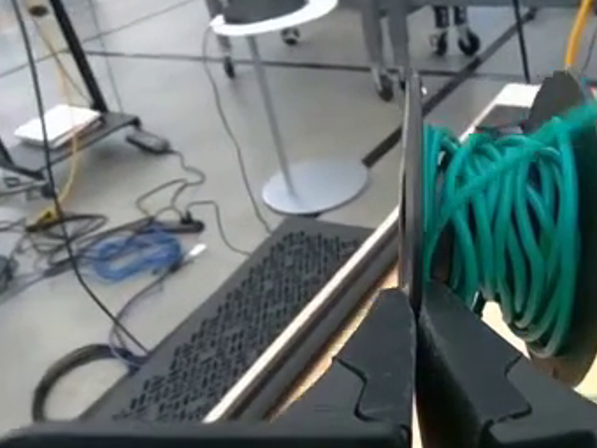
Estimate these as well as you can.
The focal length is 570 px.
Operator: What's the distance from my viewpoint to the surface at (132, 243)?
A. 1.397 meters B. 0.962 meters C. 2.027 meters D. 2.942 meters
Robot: C
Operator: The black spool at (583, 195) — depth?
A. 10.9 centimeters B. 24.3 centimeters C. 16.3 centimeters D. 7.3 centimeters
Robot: A
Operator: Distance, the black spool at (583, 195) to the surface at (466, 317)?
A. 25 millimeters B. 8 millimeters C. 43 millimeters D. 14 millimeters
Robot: C
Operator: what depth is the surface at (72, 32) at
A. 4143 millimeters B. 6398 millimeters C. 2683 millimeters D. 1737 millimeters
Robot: C
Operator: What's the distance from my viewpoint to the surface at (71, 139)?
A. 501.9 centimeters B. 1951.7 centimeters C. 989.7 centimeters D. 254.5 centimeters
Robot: D
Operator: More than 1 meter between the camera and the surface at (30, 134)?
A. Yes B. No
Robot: A
